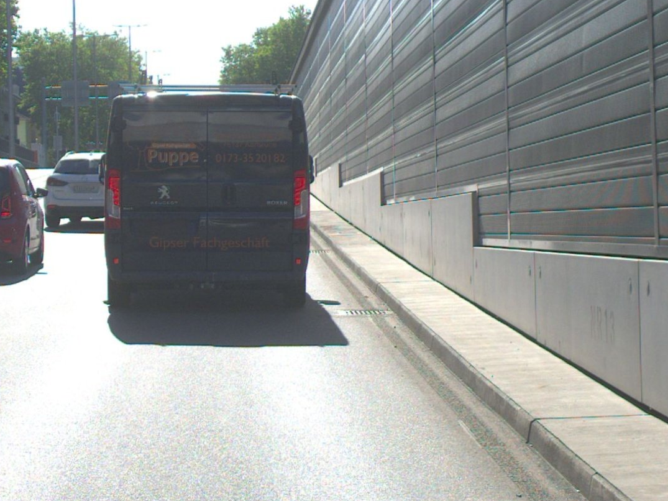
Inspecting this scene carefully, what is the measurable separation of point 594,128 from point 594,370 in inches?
62.2

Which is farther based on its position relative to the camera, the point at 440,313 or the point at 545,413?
the point at 440,313

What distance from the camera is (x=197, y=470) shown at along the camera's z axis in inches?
415

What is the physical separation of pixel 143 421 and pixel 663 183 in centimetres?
327

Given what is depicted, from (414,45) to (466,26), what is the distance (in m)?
7.18

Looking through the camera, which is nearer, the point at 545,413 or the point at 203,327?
the point at 545,413

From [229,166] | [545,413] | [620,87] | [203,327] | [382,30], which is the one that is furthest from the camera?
[382,30]

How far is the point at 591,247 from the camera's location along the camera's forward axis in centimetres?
1438

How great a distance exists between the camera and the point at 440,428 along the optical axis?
40.2 feet

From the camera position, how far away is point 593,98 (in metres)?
14.1

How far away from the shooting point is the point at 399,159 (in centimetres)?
3241

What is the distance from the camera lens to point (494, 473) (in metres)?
10.5

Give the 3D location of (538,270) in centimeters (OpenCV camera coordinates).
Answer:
(157, 15, 1651)

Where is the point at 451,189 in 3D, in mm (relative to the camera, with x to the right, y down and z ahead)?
(1318, -686, 24027)

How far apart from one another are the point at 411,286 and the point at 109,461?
1163cm

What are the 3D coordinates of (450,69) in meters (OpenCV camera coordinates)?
(1.30, -2.00, 23.80)

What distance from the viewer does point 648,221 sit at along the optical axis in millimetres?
12268

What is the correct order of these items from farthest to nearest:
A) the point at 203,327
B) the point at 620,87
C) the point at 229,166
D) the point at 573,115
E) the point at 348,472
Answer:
1. the point at 229,166
2. the point at 203,327
3. the point at 573,115
4. the point at 620,87
5. the point at 348,472

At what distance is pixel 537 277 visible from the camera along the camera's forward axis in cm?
1678

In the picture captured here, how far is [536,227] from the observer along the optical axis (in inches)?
662

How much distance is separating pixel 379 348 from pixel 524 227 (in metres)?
1.60

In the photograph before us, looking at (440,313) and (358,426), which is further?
(440,313)

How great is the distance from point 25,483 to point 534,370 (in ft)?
16.0
